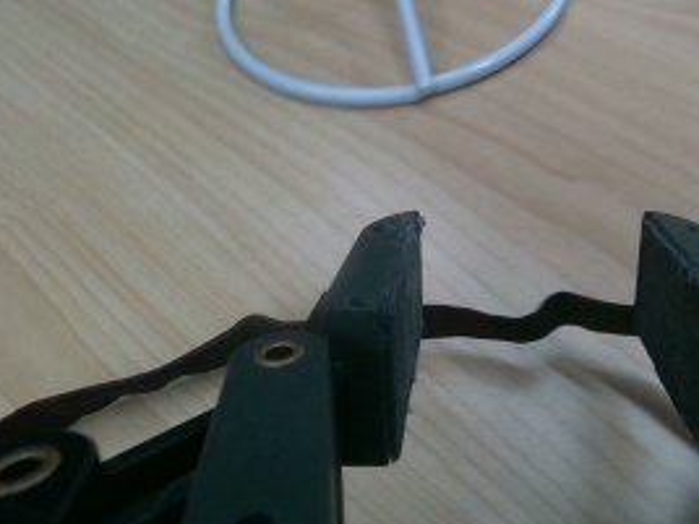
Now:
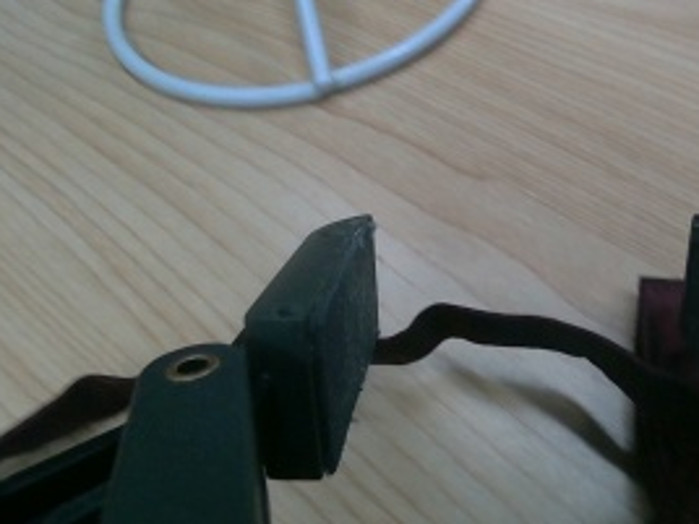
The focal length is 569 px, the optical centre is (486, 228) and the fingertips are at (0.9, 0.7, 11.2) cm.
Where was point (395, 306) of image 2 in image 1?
[504, 292]
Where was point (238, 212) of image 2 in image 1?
[352, 200]
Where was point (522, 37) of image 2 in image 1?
[602, 52]
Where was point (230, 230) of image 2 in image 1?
[346, 216]
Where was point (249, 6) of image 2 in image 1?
[346, 13]
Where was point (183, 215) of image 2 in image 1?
[302, 201]
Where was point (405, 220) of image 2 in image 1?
[504, 213]
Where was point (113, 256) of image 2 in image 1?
[242, 235]
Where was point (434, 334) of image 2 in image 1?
[549, 321]
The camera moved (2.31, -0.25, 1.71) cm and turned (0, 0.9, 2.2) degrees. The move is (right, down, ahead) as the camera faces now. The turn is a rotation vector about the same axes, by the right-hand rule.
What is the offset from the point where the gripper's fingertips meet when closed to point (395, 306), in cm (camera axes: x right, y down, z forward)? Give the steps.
Same point in image 1: (504, 292)
Lens distortion: small
Without the rotation = (504, 292) rotated by (0, -0.9, -2.2) degrees = (498, 291)
Shift in x = 498 − 395 = 103 px
Pixels from centre = 498 − 486 = 12 px
Depth = (focal length × move right − pixels from centre × move ahead) ÷ shift = (569 × 2.31 − 12 × 1.71) ÷ 103 = (1314.39 − 20.52) ÷ 103 = 1293.87 ÷ 103 = 12.6 cm
Right of the camera = (x − centre x) × depth ÷ focal length = (395 − 486) × 12.6 ÷ 569 = -2.0 cm
Down from the camera = (y − centre y) × depth ÷ focal length = (306 − 228) × 12.6 ÷ 569 = 1.7 cm
From the fingertips = (right, down, depth) − fingertips = (-2.0, 1.7, 12.6) − (0.9, 0.7, 11.2) = (-2.9, 1.0, 1.4) cm
Would the fingertips close on that exact spot? maybe
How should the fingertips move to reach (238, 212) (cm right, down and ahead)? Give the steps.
Same point in image 1: (352, 200)
Lens distortion: small
Without the rotation = (352, 200) rotated by (0, -0.9, -2.2) degrees = (342, 205)
Shift in x = 342 − 238 = 104 px
Pixels from centre = 342 − 486 = -144 px
Depth = (focal length × move right − pixels from centre × move ahead) ÷ shift = (569 × 2.31 − (-144) × 1.71) ÷ 104 = (1314.39 − (-246.24)) ÷ 104 = 1560.63 ÷ 104 = 15.0 cm
Right of the camera = (x − centre x) × depth ÷ focal length = (238 − 486) × 15.0 ÷ 569 = -6.5 cm
Down from the camera = (y − centre y) × depth ÷ focal length = (212 − 228) × 15.0 ÷ 569 = -0.4 cm
From the fingertips = (right, down, depth) − fingertips = (-6.5, -0.4, 15.0) − (0.9, 0.7, 11.2) = (-7.4, -1.1, 3.8) cm
Would the fingertips close on that exact spot? no
